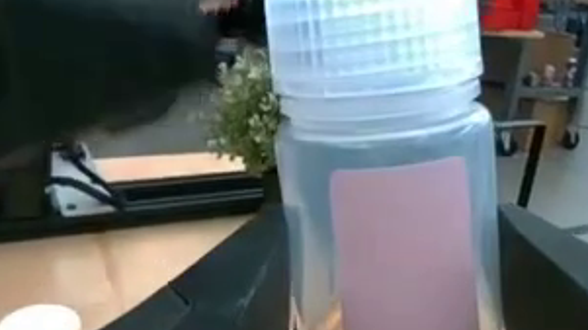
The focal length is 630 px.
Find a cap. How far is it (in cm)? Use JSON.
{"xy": [372, 30], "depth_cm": 8.7}
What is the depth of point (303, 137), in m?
0.092
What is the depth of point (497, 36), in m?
3.020
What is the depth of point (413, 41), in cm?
8.7
